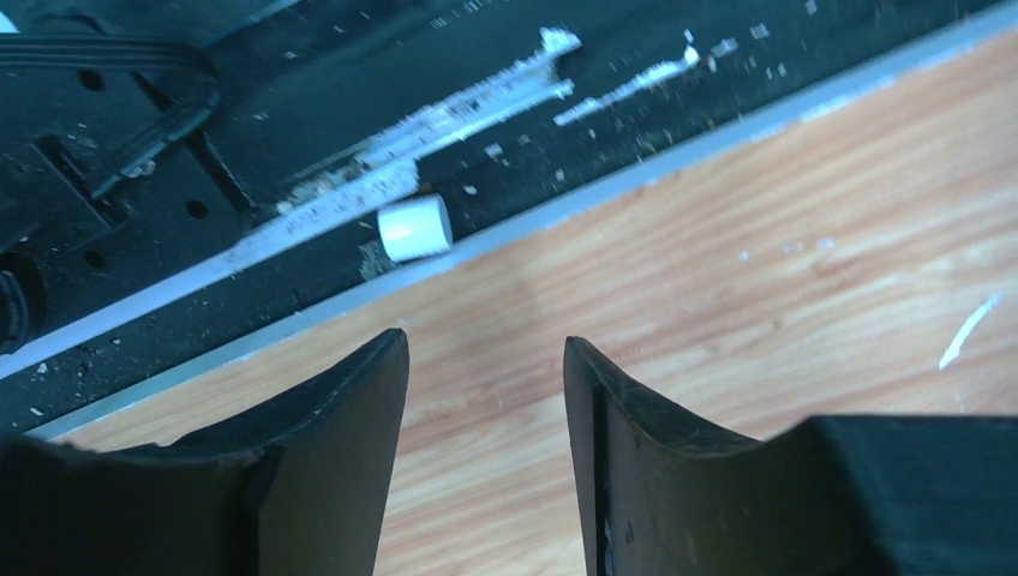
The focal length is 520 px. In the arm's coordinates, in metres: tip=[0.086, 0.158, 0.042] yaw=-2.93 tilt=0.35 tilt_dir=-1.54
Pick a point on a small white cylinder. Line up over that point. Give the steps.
Small white cylinder: at (414, 228)
Where the gripper would land: (481, 286)
Offset right in the image ≈ -0.021 m
Offset up in the image ≈ 0.022 m
Image right, in the arm's axes = (cos(yaw), sin(yaw)) = (cos(-2.93), sin(-2.93)) = (-0.978, -0.210)
Image up, in the arm's axes = (-sin(yaw), cos(yaw)) = (0.210, -0.978)
Move = offset right × image right + offset up × image up = -0.021 × (-0.978, -0.210) + 0.022 × (0.210, -0.978) = (0.025, -0.017) m
Goal = tip + move = (0.086, 0.158) + (0.025, -0.017) = (0.111, 0.141) m
Length of the move = √(0.025² + (-0.017)²) = 0.030 m
Lined up to begin with (within 0.02 m)? 0.030 ≥ 0.02, so no
